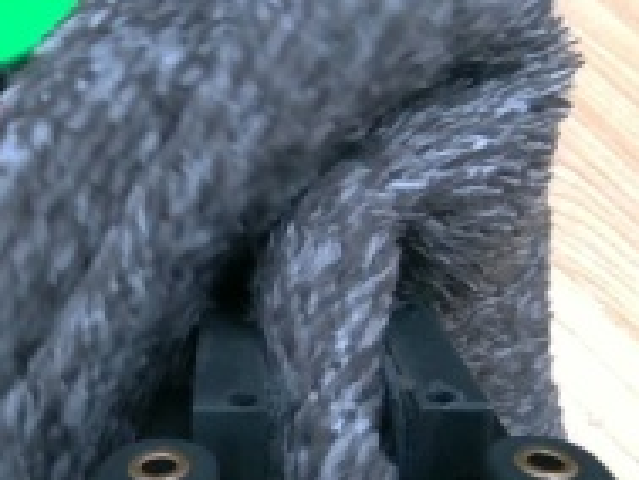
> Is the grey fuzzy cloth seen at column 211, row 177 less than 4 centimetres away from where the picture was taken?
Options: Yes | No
No
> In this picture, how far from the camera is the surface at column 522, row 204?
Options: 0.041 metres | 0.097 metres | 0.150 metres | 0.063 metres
0.097 metres
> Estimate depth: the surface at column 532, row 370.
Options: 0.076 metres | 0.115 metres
0.115 metres
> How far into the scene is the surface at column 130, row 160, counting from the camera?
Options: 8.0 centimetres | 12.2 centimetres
8.0 centimetres
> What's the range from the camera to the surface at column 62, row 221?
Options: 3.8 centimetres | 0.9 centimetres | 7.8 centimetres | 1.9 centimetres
7.8 centimetres
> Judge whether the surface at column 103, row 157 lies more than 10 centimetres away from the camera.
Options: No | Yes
No
